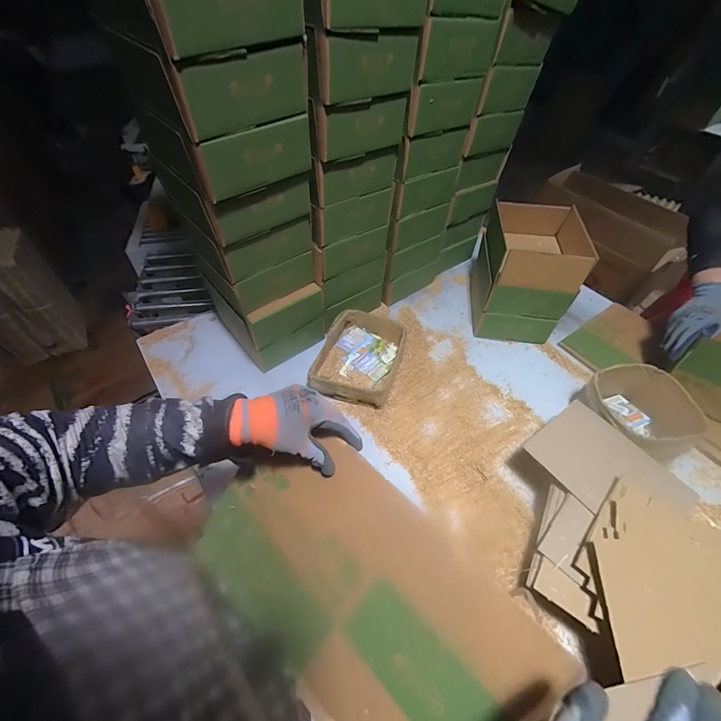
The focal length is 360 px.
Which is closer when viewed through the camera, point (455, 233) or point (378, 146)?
point (378, 146)

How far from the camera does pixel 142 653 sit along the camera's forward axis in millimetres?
236

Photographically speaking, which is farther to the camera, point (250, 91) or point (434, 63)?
point (434, 63)

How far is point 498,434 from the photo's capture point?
0.798m

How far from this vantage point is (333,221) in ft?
2.523

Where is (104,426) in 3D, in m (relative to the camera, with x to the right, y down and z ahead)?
(-0.278, 0.072, 0.390)

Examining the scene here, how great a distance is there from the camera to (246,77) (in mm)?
509

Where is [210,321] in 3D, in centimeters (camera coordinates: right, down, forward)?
(-43.6, -11.3, 104.2)

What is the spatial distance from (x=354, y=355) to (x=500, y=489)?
431 mm

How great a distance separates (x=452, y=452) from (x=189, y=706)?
0.611m

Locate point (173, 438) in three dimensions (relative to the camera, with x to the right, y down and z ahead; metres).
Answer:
(-0.209, 0.087, 0.402)

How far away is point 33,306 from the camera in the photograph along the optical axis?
1.808m

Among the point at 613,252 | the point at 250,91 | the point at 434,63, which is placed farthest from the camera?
the point at 613,252

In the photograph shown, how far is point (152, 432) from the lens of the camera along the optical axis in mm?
393

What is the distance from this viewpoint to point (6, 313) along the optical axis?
1.764 metres

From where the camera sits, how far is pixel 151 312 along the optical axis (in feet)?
3.943

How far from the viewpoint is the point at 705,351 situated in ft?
2.466

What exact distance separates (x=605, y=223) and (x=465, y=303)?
2.894 feet

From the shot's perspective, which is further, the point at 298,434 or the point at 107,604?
the point at 298,434

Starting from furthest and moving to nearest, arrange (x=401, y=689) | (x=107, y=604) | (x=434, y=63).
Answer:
1. (x=434, y=63)
2. (x=401, y=689)
3. (x=107, y=604)

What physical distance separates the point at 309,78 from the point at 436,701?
85.4 centimetres

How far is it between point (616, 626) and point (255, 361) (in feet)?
2.627

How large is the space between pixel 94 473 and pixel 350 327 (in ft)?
2.133
